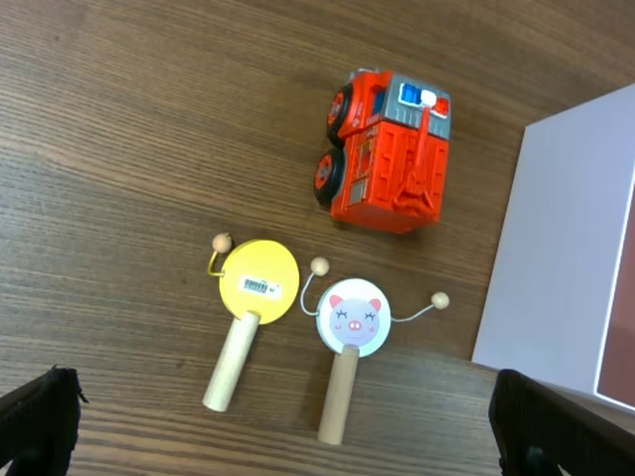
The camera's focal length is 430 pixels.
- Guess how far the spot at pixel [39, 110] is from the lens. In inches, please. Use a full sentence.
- From the viewpoint of this photo, the spot at pixel [39, 110] is 9.1 inches away.
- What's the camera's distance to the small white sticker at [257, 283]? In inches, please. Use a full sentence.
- Along the camera's viewing axis, the small white sticker at [257, 283] is 9.8 inches out.
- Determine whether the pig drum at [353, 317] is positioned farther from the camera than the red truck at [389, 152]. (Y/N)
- Y
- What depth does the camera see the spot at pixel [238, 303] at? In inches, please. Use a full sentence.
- Relative to the camera, the spot at pixel [238, 303] sits at a depth of 9.6 inches.
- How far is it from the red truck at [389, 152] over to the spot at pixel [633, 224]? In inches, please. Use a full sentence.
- The straight-line distance between the red truck at [389, 152] and the spot at pixel [633, 224] is 11.1 inches.
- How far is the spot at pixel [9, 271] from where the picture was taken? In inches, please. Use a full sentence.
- Measured from the camera, the spot at pixel [9, 271] is 8.6 inches away.
